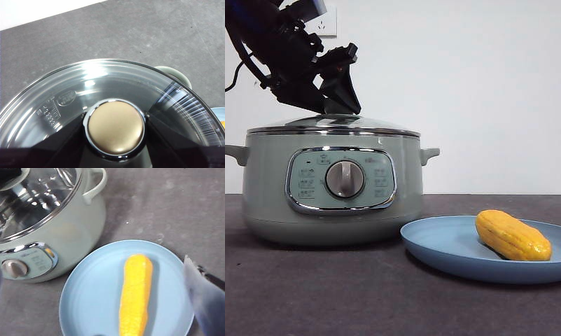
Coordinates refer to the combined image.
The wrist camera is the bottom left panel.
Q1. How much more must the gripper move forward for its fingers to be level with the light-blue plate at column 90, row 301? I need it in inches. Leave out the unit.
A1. 8.7

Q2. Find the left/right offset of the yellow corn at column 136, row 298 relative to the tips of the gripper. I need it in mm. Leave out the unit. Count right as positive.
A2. +56

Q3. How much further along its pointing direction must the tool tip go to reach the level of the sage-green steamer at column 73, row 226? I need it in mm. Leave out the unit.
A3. 261

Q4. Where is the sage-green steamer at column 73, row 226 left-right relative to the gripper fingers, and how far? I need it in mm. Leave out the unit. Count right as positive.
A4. -33

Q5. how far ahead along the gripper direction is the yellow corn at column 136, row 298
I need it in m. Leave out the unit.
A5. 0.175

